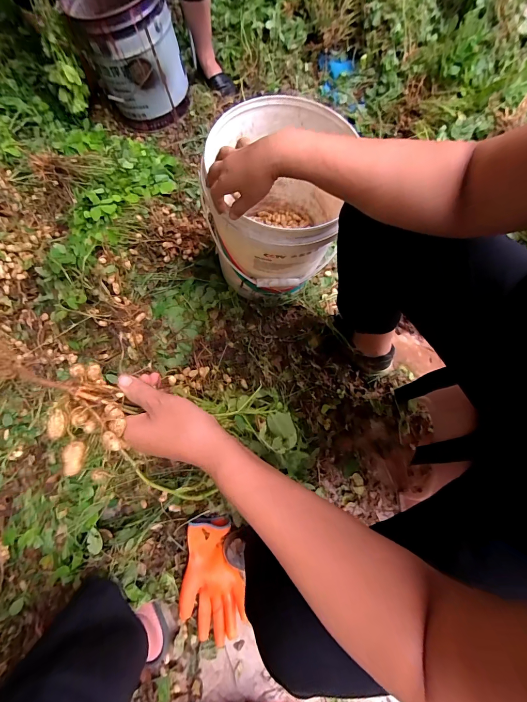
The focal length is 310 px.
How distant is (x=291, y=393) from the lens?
77.9 centimetres

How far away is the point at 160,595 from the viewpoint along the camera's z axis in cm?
65.1

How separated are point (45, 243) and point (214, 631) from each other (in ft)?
3.306

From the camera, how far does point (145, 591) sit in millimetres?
632

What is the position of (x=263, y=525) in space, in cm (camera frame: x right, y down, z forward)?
(-0.1, 14.2, 25.8)

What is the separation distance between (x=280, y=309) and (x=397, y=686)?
2.296ft

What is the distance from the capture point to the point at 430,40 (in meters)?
1.069

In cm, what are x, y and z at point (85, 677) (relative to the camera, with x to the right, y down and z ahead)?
(-24.9, 45.4, 43.3)

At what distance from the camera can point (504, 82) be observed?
81.4 centimetres

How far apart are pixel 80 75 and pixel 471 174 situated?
1.239 meters

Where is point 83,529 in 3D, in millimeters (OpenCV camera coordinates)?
(-384, 377, 654)

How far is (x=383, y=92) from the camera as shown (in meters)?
1.091

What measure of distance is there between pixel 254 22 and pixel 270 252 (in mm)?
1140

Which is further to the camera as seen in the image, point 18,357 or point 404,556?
point 18,357

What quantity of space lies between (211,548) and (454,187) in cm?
78.8

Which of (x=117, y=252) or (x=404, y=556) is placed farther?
(x=117, y=252)

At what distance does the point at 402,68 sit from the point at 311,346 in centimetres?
102.9

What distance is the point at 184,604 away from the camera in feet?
2.205

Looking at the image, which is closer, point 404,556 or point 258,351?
point 404,556

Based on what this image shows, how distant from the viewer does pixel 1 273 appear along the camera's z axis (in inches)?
29.24

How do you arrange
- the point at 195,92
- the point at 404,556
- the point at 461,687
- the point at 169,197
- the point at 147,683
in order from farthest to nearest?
the point at 195,92 → the point at 169,197 → the point at 147,683 → the point at 404,556 → the point at 461,687

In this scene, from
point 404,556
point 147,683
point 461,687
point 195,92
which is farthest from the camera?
point 195,92

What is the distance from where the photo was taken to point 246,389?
2.615ft
